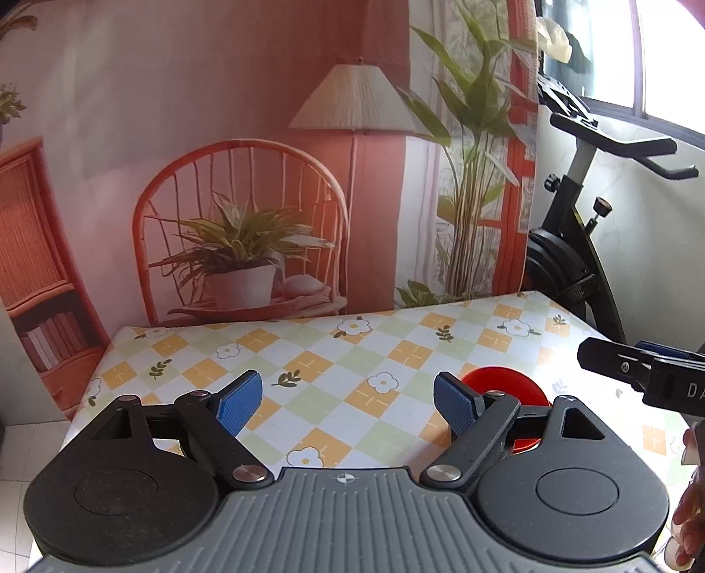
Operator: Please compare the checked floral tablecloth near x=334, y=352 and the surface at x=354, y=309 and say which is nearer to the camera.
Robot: The checked floral tablecloth near x=334, y=352.
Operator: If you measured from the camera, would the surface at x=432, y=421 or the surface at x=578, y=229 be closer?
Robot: The surface at x=432, y=421.
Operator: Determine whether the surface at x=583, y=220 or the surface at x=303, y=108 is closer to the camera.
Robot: The surface at x=303, y=108.
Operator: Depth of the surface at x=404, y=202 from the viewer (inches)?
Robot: 25.9 inches.
